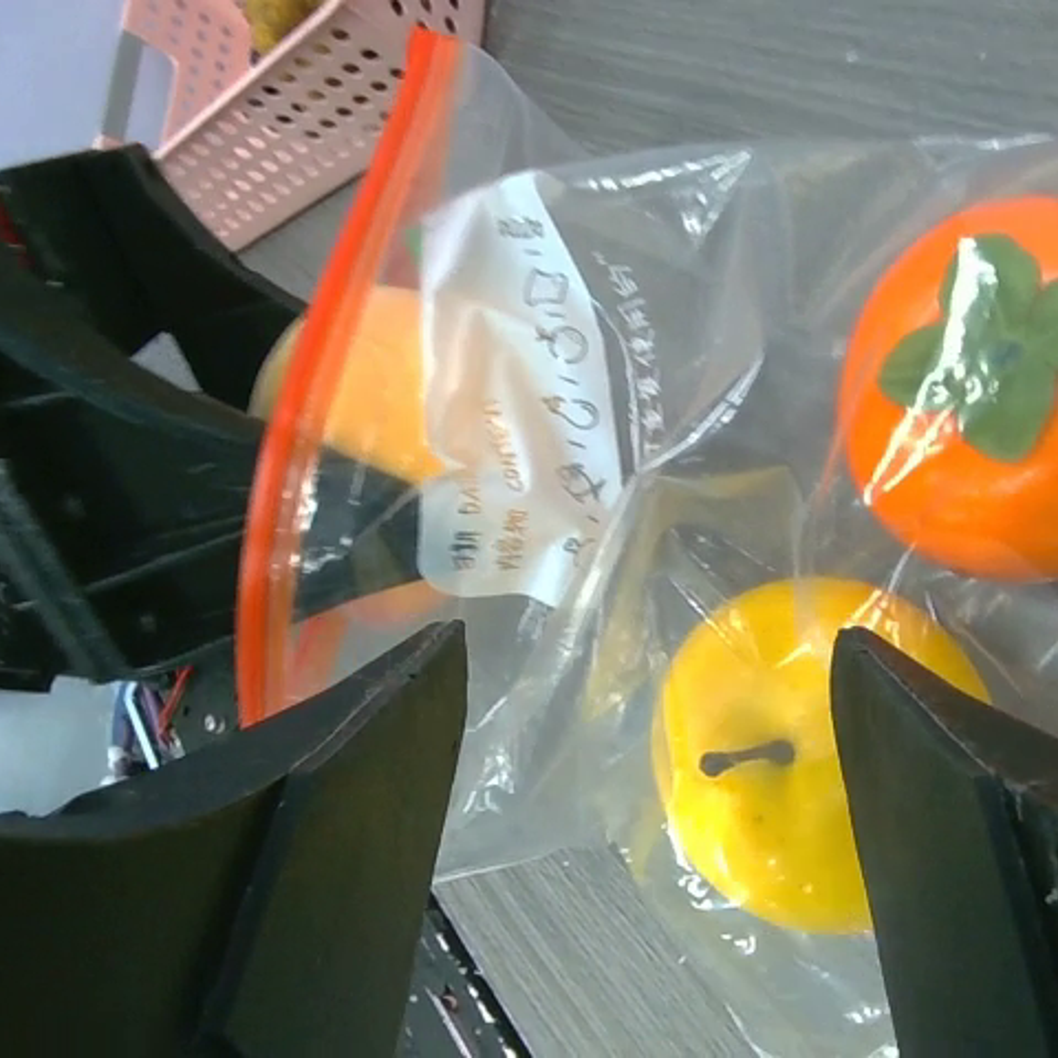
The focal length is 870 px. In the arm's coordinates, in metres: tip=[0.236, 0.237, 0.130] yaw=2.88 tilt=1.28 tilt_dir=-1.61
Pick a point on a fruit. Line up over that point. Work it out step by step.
Fruit: pixel (1030, 395)
Spot straight below the gripper: (792, 682)
Offset right in the image: about 0.058 m
Offset up in the image: about 0.051 m
Image right, in the arm's axes = (cos(yaw), sin(yaw)) = (cos(2.88), sin(2.88)) = (-0.966, 0.259)
Image up, in the arm's axes = (-sin(yaw), cos(yaw)) = (-0.259, -0.966)
Move = offset right * image right + offset up * image up = 0.058 * (-0.966, 0.259) + 0.051 * (-0.259, -0.966) = (-0.069, -0.034) m
New position = tip + move = (0.236, 0.237) + (-0.069, -0.034) = (0.167, 0.203) m
Distance to move = sqrt((-0.069)^2 + (-0.034)^2) = 0.077 m
Already lined up (within 0.02 m)? 0.077 >= 0.02, so no
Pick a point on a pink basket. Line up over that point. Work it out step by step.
Pink basket: pixel (261, 142)
Spot straight below the gripper: (792, 682)
Offset right in the image: about -0.301 m
Offset up in the image: about 0.319 m
Image right, in the arm's axes = (cos(yaw), sin(yaw)) = (cos(2.88), sin(2.88)) = (-0.966, 0.259)
Image up, in the arm's axes = (-sin(yaw), cos(yaw)) = (-0.259, -0.966)
Move = offset right * image right + offset up * image up = -0.301 * (-0.966, 0.259) + 0.319 * (-0.259, -0.966) = (0.208, -0.386) m
New position = tip + move = (0.236, 0.237) + (0.208, -0.386) = (0.444, -0.149) m
Distance to move = sqrt(0.208^2 + (-0.386)^2) = 0.438 m
Already lined up (within 0.02 m)? 0.438 >= 0.02, so no
